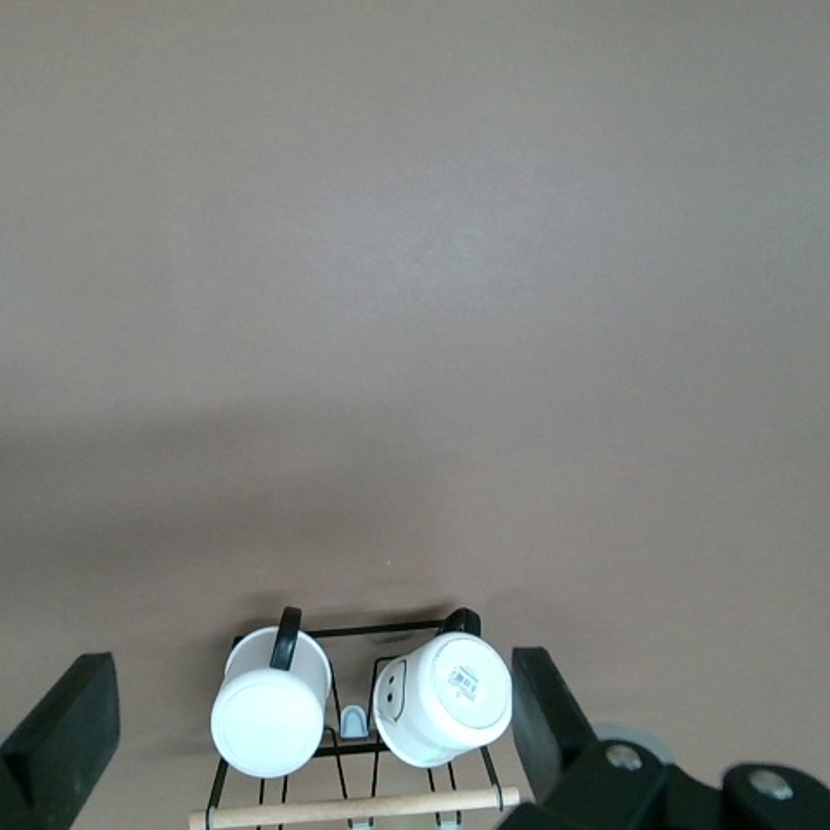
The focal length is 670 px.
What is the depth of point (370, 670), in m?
0.67
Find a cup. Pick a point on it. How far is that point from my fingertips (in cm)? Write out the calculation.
Where the fingertips would meet: at (316, 661), depth ≈ 16.4 cm
Cup: at (270, 704), depth ≈ 51.9 cm
Ahead = object depth − fingertip depth = 51.9 − 16.4 = 35.5 cm
Right of the fingertips ≈ -5.9 cm
Down from the fingertips ≈ 16.4 cm
Straight-line distance = √(ahead² + right² + down²) = √(35.5² + (-5.9)² + 16.4²) = 39.5 cm
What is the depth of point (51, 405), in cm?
61.5
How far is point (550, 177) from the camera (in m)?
0.59
